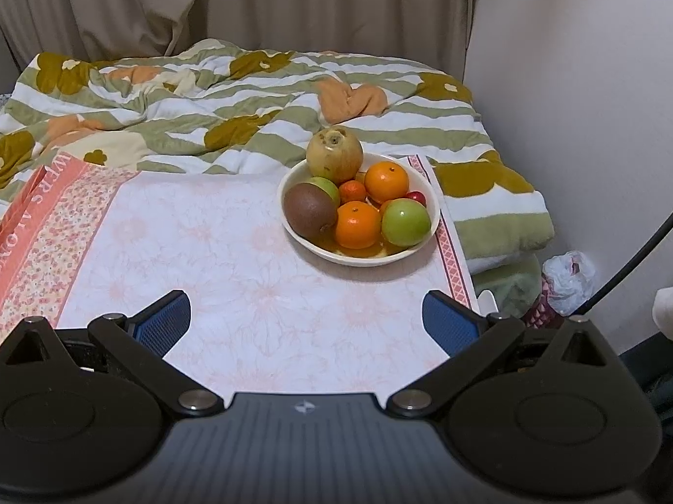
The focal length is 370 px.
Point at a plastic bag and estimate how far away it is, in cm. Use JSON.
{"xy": [571, 276], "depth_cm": 67.1}
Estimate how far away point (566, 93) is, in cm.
71.9
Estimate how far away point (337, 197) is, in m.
0.43
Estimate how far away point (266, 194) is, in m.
0.49
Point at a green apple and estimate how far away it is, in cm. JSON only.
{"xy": [405, 219], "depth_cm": 37.0}
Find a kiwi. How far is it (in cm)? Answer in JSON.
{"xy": [310, 210], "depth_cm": 38.6}
